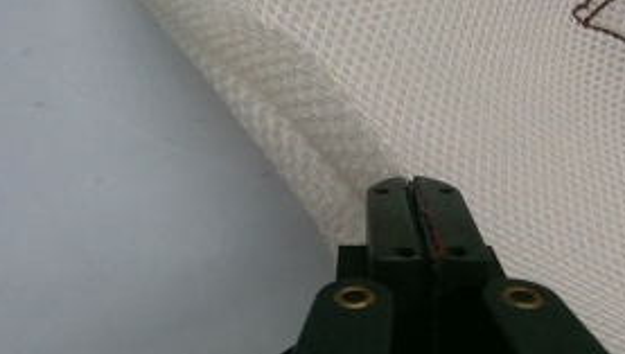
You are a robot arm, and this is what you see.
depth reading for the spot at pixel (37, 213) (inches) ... 6.1
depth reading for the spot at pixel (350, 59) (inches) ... 6.6
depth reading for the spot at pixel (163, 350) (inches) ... 5.3
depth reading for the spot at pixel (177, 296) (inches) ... 5.7
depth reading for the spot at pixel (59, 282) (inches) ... 5.7
